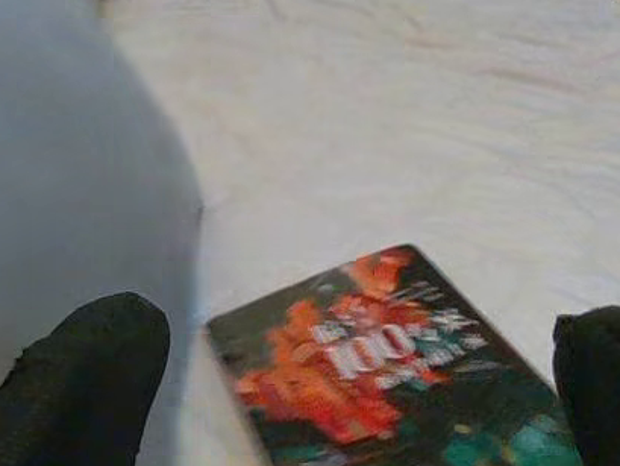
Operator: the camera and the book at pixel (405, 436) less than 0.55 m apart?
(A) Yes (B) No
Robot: A
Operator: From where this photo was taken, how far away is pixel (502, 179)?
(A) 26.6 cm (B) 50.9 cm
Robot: B
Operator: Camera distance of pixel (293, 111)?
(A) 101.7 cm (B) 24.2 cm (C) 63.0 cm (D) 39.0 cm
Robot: C
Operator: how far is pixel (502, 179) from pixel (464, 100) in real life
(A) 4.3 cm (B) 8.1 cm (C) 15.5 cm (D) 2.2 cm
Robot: C
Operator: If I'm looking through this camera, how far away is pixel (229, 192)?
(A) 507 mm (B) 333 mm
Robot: A
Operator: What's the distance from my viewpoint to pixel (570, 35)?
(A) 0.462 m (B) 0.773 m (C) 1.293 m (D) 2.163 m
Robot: B
